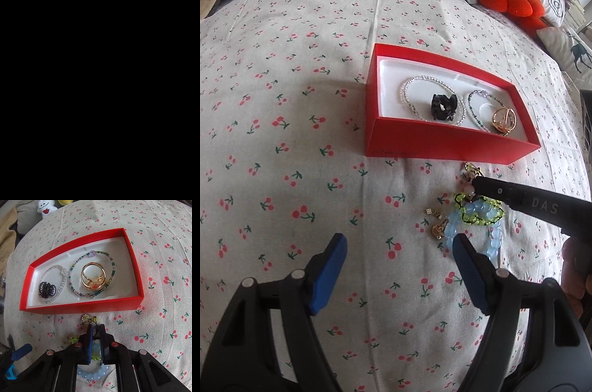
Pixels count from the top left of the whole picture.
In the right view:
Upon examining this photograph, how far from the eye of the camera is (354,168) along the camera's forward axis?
0.150 m

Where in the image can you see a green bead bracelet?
[482,216]

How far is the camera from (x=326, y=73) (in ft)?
0.516

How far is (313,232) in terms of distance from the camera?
13.3 centimetres

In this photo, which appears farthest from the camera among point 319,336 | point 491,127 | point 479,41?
point 479,41

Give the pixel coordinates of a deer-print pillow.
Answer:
(578, 54)

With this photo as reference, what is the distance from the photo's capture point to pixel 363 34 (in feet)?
0.594

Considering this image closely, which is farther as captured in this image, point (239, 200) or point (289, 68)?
point (289, 68)

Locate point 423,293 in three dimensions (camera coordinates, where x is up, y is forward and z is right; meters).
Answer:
(-0.084, 0.142, 0.023)

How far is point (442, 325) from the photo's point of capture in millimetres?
135

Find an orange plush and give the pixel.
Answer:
(511,9)

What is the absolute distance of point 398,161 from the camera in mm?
167

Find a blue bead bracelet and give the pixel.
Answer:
(495, 237)

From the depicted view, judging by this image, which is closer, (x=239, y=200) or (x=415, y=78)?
(x=239, y=200)

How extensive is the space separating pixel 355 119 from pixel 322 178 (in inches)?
2.46

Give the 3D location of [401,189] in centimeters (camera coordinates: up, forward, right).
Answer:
(0.6, 16.2, 0.5)

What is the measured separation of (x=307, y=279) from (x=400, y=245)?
90 mm

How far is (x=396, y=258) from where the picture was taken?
0.476 feet

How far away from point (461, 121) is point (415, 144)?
0.051 m

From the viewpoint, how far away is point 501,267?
0.538 ft

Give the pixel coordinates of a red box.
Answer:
(452, 148)
